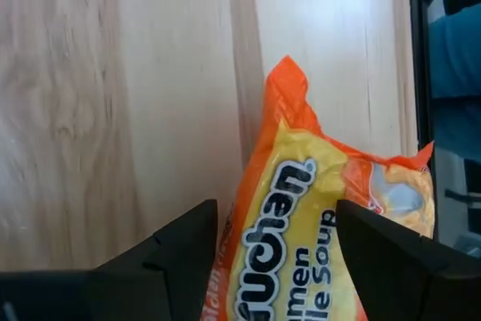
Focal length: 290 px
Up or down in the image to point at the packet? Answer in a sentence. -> In the camera picture, the jaws need to travel toward the packet by going down.
